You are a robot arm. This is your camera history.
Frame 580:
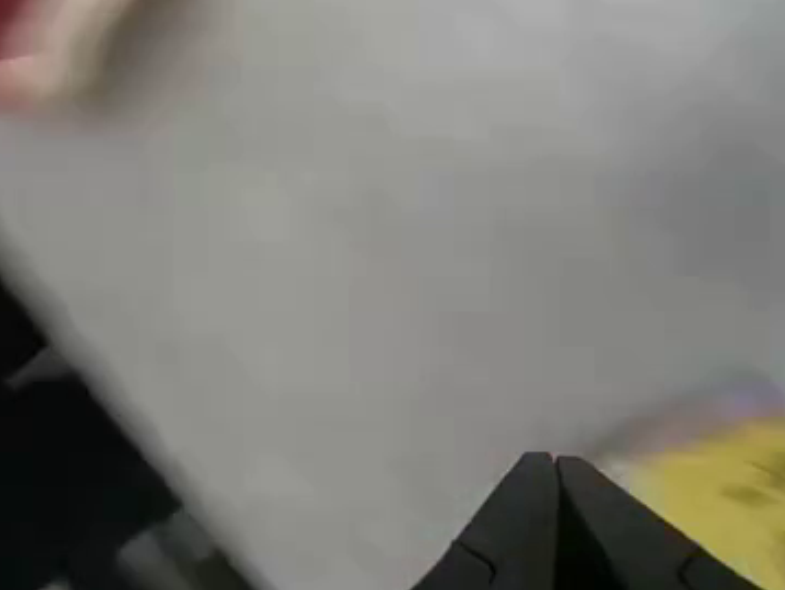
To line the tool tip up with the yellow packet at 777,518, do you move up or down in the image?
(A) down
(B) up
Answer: A
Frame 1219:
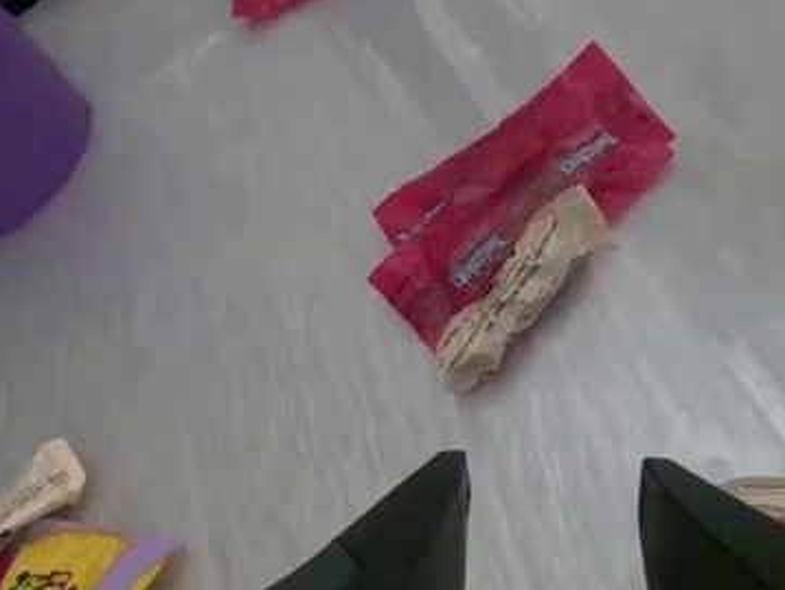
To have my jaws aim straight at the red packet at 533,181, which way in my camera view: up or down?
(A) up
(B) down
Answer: A
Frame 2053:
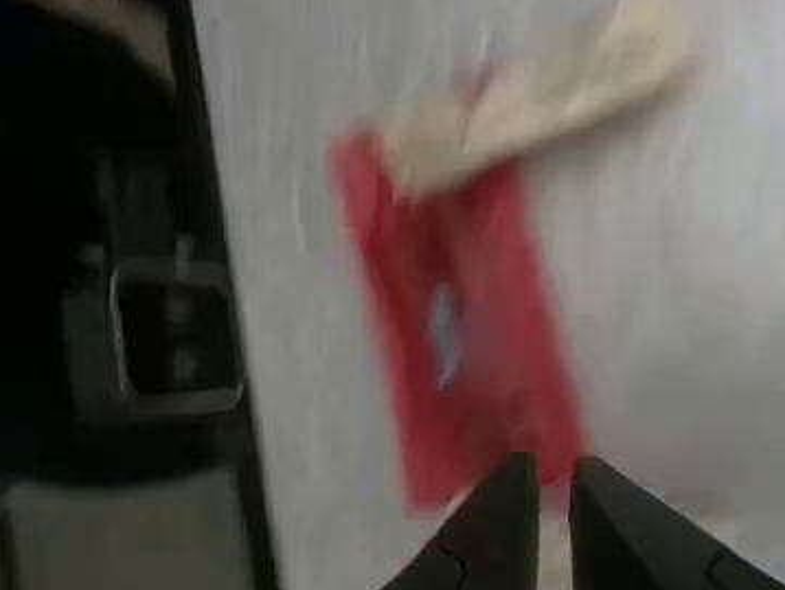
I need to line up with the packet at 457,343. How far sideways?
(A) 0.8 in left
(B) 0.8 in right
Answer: A
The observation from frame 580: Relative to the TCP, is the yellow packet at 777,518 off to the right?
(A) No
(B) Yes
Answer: B
